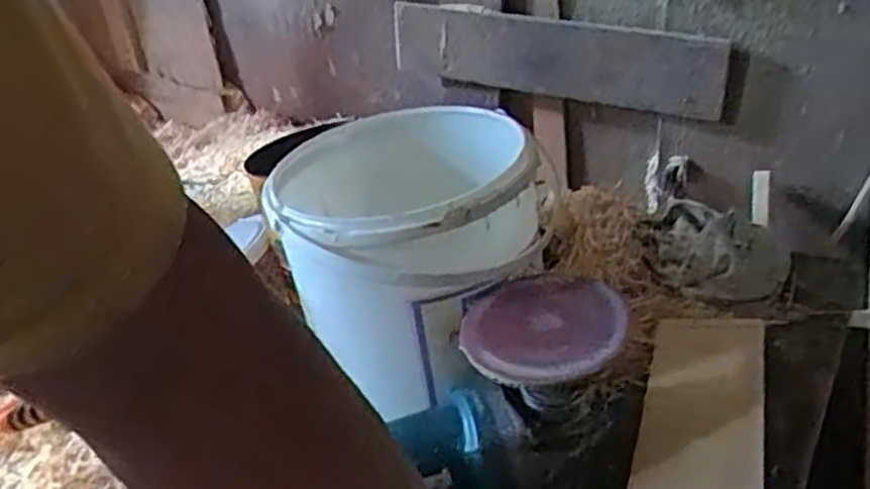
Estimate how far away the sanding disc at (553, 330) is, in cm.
44.4
